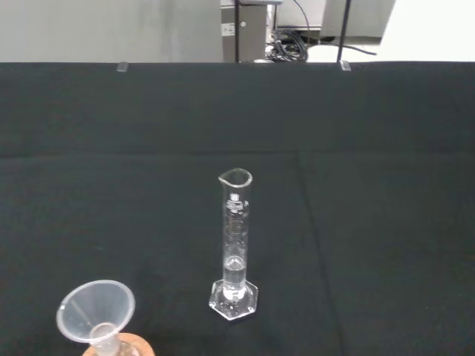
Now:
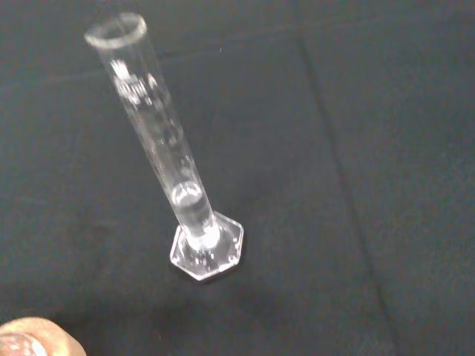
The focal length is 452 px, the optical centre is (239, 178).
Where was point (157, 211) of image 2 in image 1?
[198, 269]
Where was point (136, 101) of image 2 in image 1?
[235, 211]
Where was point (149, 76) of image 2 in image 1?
[245, 201]
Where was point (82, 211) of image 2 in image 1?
[143, 262]
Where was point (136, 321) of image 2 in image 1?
[188, 342]
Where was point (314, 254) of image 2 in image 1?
[303, 312]
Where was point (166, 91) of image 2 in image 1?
[248, 207]
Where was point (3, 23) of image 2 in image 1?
[61, 99]
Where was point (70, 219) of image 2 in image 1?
[135, 267]
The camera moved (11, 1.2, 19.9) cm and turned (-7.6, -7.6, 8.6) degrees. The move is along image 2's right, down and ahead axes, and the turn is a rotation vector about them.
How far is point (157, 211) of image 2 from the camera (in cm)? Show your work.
Match in image 1: (198, 269)
Lens distortion: small
Corrected for the turn = (198, 269) rotated by (7.6, 7.6, -8.6) degrees = (267, 208)
Shift in x = 267 − 157 = 110 px
Pixels from centre = 267 − 239 = 28 px
Depth = (focal length × move right − pixels from centre × move ahead) ÷ shift = (452 × 11 − 28 × 19.9) ÷ 110 = (4972 − 557.2) ÷ 110 = 4414.8 ÷ 110 = 40.1 cm
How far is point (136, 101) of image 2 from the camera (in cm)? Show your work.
Match in image 1: (235, 211)
Lens distortion: small
Corrected for the turn = (235, 211) rotated by (7.6, 7.6, -8.6) degrees = (296, 147)
Shift in x = 296 − 136 = 160 px
Pixels from centre = 296 − 239 = 57 px
Depth = (focal length × move right − pixels from centre × move ahead) ÷ shift = (452 × 11 − 57 × 19.9) ÷ 160 = (4972 − 1134.3) ÷ 160 = 3837.7 ÷ 160 = 24.0 cm
